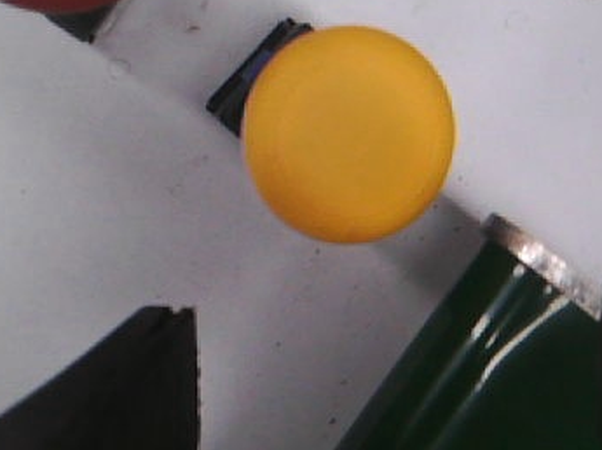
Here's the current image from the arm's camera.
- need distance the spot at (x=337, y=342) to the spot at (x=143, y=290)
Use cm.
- Going straight from the spot at (x=337, y=342) to the spot at (x=143, y=290) covers 5.3 cm.
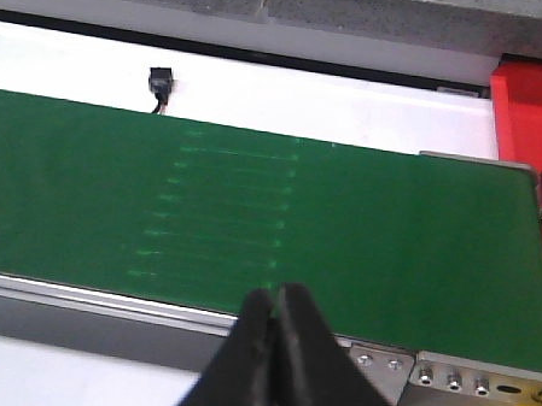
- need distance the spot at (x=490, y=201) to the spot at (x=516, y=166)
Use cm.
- Going straight from the spot at (x=490, y=201) to the spot at (x=516, y=166) covers 4.0 cm.
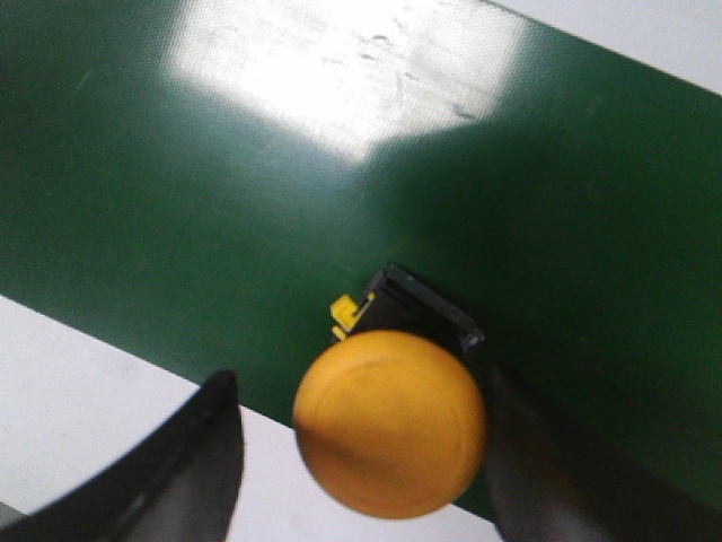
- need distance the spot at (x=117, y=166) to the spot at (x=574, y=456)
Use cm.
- Going straight from the spot at (x=117, y=166) to the spot at (x=574, y=456) covers 16.1 cm.
